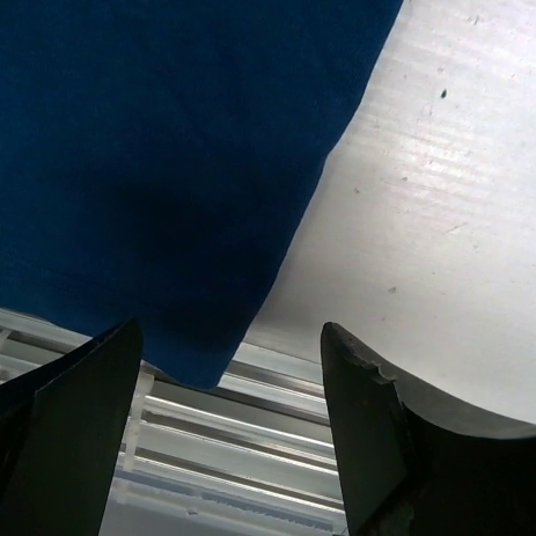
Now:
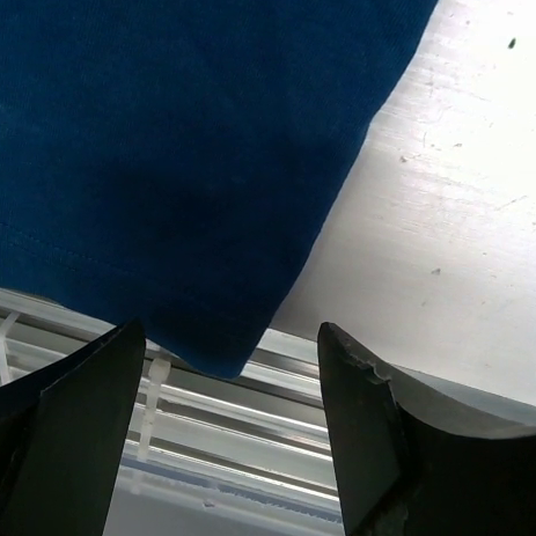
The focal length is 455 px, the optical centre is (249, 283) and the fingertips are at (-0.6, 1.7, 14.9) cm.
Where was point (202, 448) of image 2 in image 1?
[185, 457]
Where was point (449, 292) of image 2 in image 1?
[405, 308]
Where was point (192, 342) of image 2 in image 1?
[174, 352]
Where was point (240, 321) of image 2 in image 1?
[218, 332]
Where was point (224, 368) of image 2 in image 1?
[203, 378]
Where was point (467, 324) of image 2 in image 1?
[423, 337]
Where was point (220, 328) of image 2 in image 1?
[197, 343]
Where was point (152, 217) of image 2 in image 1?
[134, 241]
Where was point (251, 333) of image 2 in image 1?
[228, 344]
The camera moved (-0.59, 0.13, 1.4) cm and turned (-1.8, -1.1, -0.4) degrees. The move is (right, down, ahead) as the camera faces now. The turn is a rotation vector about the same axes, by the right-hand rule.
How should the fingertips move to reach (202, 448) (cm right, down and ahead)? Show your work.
In image 1: (185, 457)
Lens distortion: small
With the camera's turn undone = (185, 457) rotated by (1.8, 1.1, 0.4) degrees = (193, 440)
Disparity in x = 193 - 202 = -9 px, too small to triangulate
Estimated depth ≈ 20.9 cm
Right of the camera = (x - centre x) × depth / focal length = (202 - 249) × 20.9 / 455 = -2.2 cm
Down from the camera = (y - centre y) × depth / focal length = (448 - 283) × 20.9 / 455 = 7.6 cm
From the fingertips = (right, down, depth) - fingertips = (-2.2, 7.6, 20.9) - (-0.6, 1.7, 14.9) = (-1.6, 5.9, 6.0) cm
Would closing now pinch that exact spot? no
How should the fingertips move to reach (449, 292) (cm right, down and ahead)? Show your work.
In image 1: (405, 308)
Lens distortion: small
With the camera's turn undone = (405, 308) rotated by (1.8, 1.1, 0.4) degrees = (414, 295)
Disparity in x = 414 - 449 = -35 px
Pixels from centre = 414 - 249 = 165 px
Depth = (focal length × move right - pixels from centre × move ahead) / disparity = (455 × (-0.59) - 165 × 1.4) / (-35) = (-268.45 - 231) / (-35) = -499.45 / (-35) = 14.3 cm
Right of the camera = (x - centre x) × depth / focal length = (449 - 249) × 14.3 / 455 = 6.3 cm
Down from the camera = (y - centre y) × depth / focal length = (292 - 283) × 14.3 / 455 = 0.3 cm
From the fingertips = (right, down, depth) - fingertips = (6.3, 0.3, 14.3) - (-0.6, 1.7, 14.9) = (6.9, -1.4, -0.6) cm
Would closing now pinch that exact spot? no
